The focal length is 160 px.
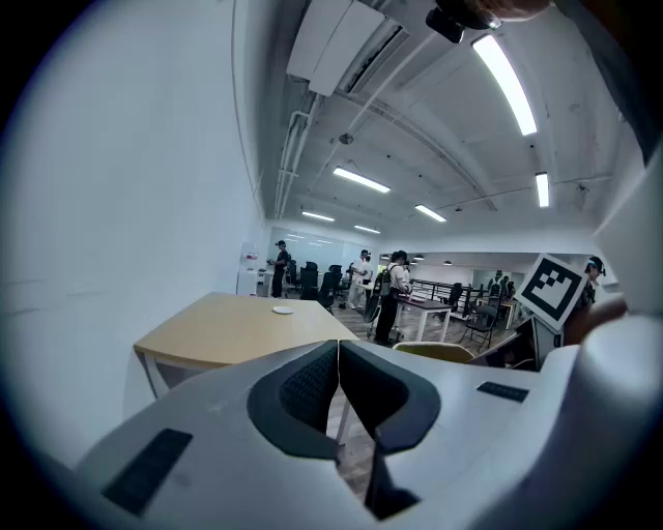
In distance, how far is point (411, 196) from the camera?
4050 millimetres

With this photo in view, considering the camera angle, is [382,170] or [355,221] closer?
[382,170]

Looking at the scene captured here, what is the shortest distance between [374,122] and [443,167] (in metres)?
1.73

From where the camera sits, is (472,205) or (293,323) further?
(472,205)

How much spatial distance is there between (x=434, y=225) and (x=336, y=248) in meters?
3.47

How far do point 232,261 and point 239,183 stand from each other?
3.106 ft

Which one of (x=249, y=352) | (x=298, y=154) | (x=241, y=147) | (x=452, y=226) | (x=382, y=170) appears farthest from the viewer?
(x=452, y=226)

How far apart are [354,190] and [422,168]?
6.927 feet

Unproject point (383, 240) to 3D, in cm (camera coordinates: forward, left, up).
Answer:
(555.7, -187.8, 89.5)

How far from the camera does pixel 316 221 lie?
5.33 m

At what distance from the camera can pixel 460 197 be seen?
329.3 cm

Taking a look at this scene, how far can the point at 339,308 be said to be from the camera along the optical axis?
3961 mm

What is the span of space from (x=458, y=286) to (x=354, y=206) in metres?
4.18

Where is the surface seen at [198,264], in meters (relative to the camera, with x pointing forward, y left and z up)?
(0.864, 0.904, 0.003)

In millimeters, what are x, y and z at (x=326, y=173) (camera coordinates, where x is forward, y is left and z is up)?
(3790, 156, 2429)

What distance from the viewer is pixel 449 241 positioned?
4.17m

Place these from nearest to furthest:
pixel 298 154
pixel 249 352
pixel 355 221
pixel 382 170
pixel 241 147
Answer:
pixel 249 352
pixel 241 147
pixel 298 154
pixel 382 170
pixel 355 221

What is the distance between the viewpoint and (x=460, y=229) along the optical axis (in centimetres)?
393.5

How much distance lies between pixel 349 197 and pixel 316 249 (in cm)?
211.0

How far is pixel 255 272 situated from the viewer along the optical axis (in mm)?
2312

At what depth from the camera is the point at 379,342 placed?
7.373 ft

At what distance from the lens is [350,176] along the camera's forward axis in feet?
8.19

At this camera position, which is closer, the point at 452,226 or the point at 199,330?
the point at 199,330
